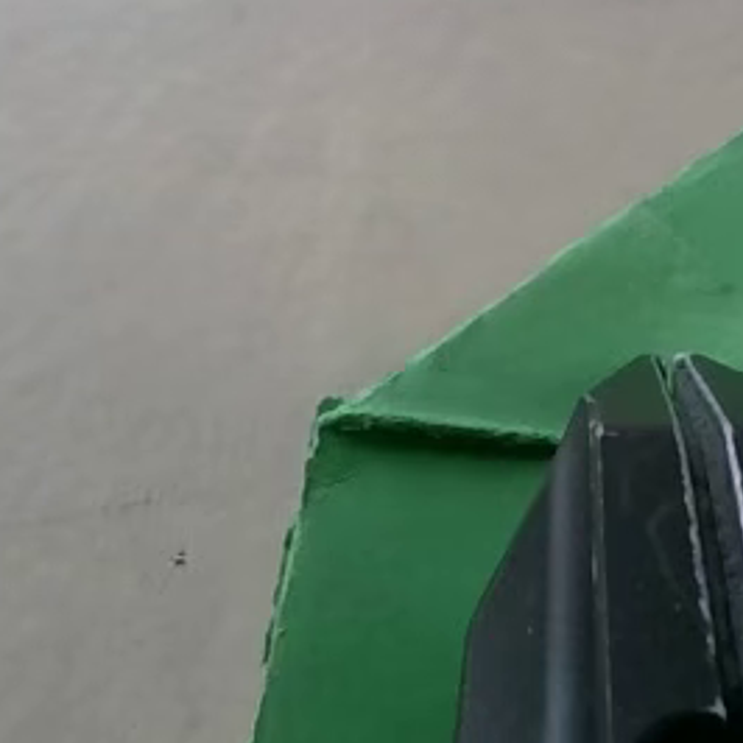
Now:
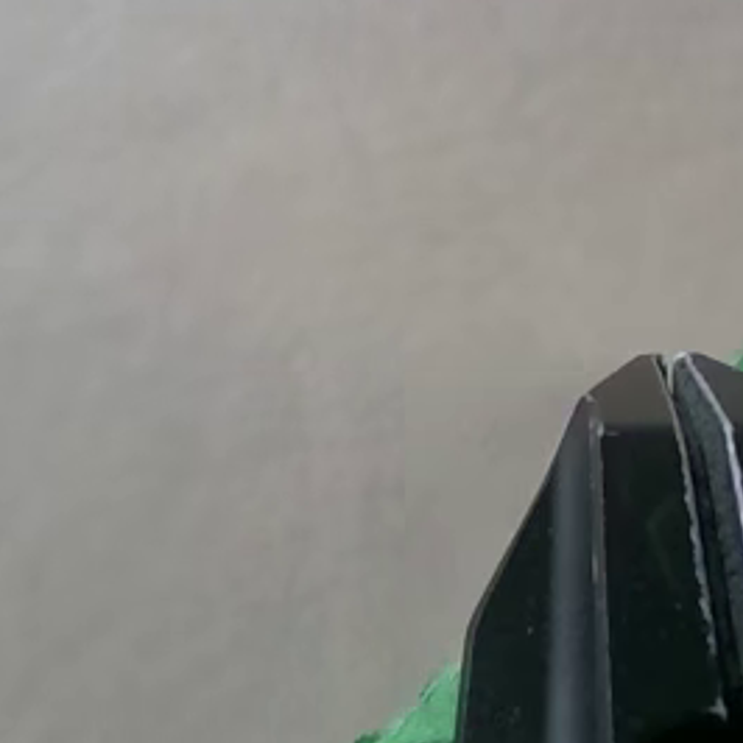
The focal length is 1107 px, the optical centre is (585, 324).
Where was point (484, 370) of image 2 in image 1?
[493, 137]
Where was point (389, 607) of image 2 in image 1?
[376, 307]
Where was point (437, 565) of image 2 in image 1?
[424, 281]
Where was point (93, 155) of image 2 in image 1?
out of view
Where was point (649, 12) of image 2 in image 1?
out of view
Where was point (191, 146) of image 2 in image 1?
out of view
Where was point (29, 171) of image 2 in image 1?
out of view
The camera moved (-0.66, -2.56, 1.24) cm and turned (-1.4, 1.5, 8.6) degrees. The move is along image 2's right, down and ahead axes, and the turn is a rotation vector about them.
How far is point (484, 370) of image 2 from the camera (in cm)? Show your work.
Match in image 1: (493, 137)
Lens distortion: small
With the camera's turn undone = (493, 137) rotated by (1.4, -1.5, -8.6) degrees = (434, 127)
Disparity in y = 127 - 370 = -243 px
Pixels from centre = 127 - 324 = -197 px
Depth = (focal length × move down - pixels from centre × move ahead) / disparity = (1107 × (-2.56) - (-197) × 1.24) / (-243) = (-2833.92 - (-244.28)) / (-243) = -2589.64 / (-243) = 10.7 cm
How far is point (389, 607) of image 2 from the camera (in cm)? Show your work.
Match in image 1: (376, 307)
Lens distortion: small
With the camera's turn undone = (376, 307) rotated by (1.4, -1.5, -8.6) degrees = (344, 314)
Disparity in y = 314 - 607 = -293 px
Pixels from centre = 314 - 324 = -10 px
Depth = (focal length × move down - pixels from centre × move ahead) / disparity = (1107 × (-2.56) - (-10) × 1.24) / (-293) = (-2833.92 - (-12.4)) / (-293) = -2821.52 / (-293) = 9.6 cm
